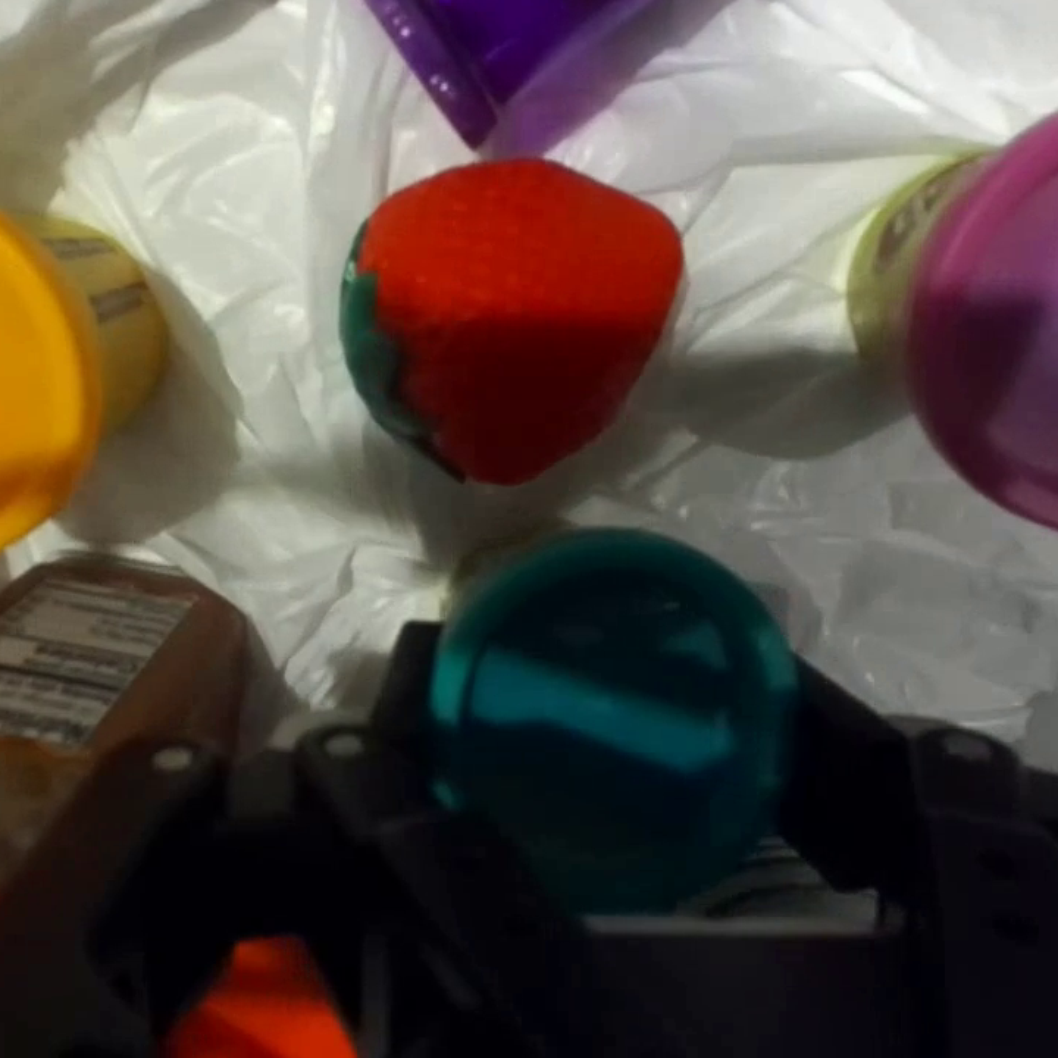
> Is the strawberry's width under 20mm?
Nope.
